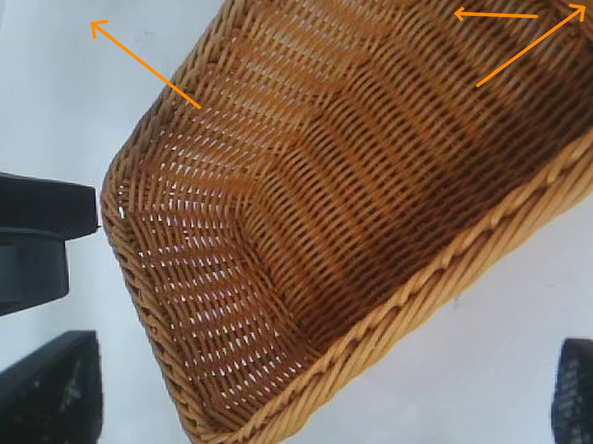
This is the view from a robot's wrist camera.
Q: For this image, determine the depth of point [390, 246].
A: 12.8 inches.
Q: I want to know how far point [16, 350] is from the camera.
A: 22.7 inches.
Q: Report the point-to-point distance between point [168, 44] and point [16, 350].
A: 12.1 inches.
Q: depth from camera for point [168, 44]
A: 18.4 inches.
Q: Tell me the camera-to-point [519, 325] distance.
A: 11.2 inches.
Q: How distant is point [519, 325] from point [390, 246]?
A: 3.0 inches.
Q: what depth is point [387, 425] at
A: 12.8 inches.
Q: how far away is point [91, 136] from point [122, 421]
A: 8.9 inches.
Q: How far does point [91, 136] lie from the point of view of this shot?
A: 20.6 inches.
